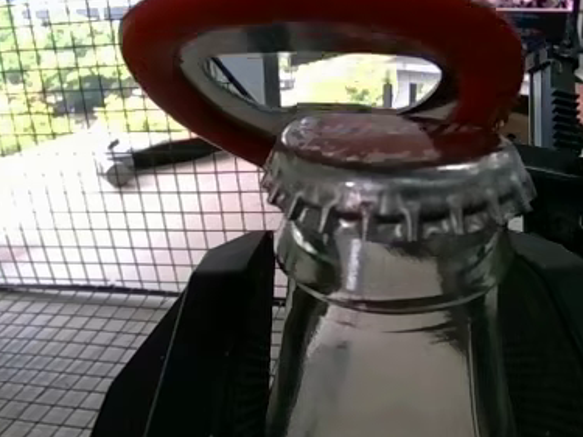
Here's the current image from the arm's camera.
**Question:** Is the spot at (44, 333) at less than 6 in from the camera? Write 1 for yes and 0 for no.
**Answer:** 0

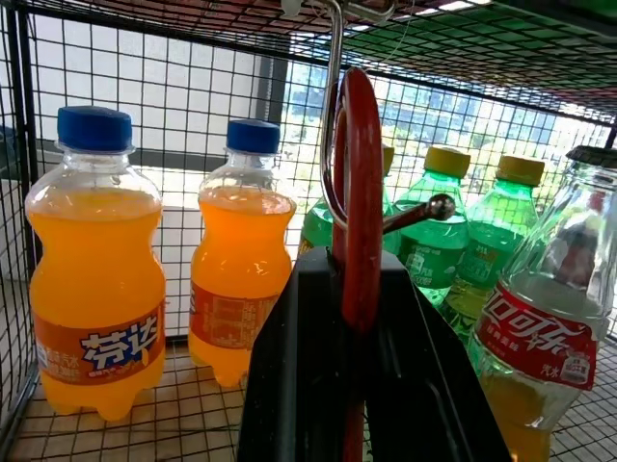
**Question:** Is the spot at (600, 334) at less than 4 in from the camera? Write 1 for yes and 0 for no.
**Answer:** 0

